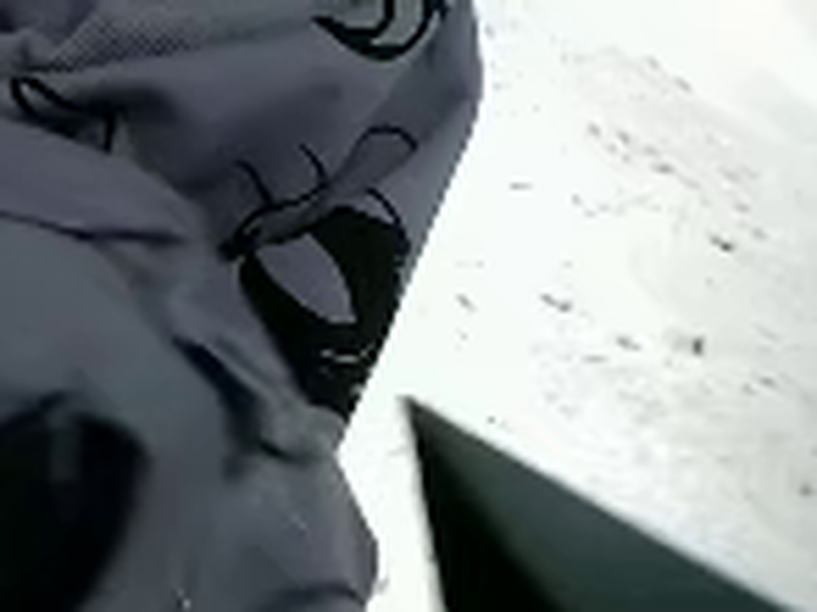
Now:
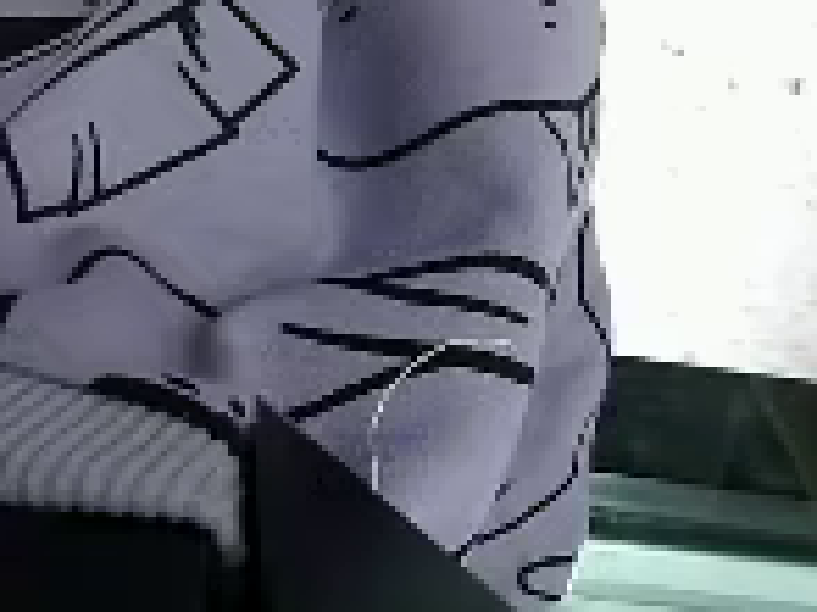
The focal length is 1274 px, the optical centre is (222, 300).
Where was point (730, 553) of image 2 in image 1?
out of view
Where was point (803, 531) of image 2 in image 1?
out of view
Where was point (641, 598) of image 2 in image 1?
out of view
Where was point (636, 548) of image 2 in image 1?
out of view
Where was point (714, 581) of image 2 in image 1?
out of view
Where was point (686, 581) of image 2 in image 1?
out of view
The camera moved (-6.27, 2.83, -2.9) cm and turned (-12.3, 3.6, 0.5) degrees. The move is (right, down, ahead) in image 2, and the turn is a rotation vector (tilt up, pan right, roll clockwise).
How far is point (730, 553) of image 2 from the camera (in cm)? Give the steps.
In image 1: out of view, so can't triangulate
Estimated depth ≈ 41.4 cm
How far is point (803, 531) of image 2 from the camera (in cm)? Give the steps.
In image 1: out of view, so can't triangulate
Estimated depth ≈ 41.1 cm
